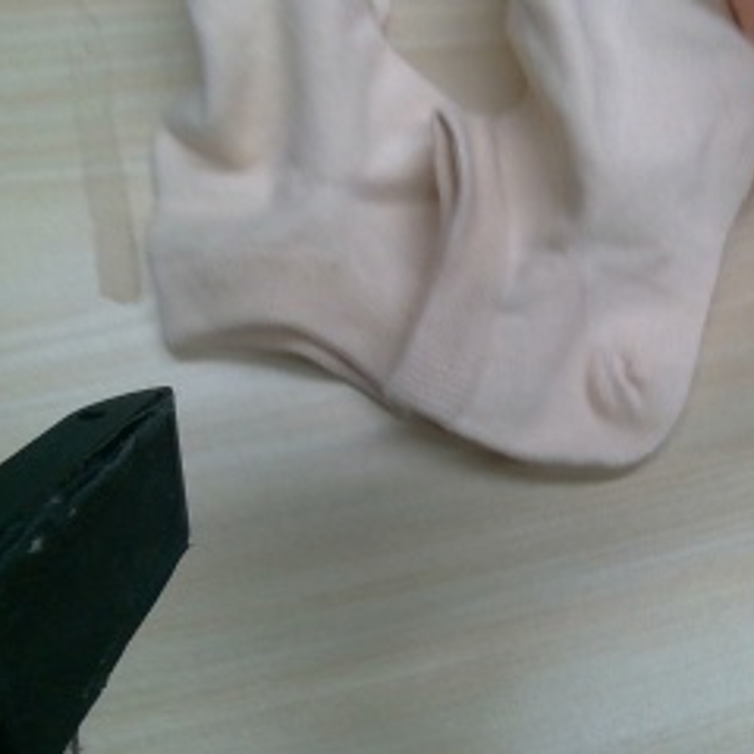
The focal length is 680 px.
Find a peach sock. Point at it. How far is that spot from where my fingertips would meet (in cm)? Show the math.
Where the fingertips would meet: pixel (510, 422), depth ~ 11.4 cm
Peach sock: pixel (463, 237), depth ~ 15.7 cm
Ahead = object depth - fingertip depth = 15.7 - 11.4 = 4.3 cm
Right of the fingertips ~ -0.7 cm
Down from the fingertips ~ -4.0 cm
Total distance = sqrt(ahead**2 + right**2 + down**2) = sqrt(4.3**2 + (-0.7)**2 + (-4.0)**2) = 5.9 cm
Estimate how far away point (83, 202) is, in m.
0.170
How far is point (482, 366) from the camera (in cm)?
16.0
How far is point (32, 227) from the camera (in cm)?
16.7
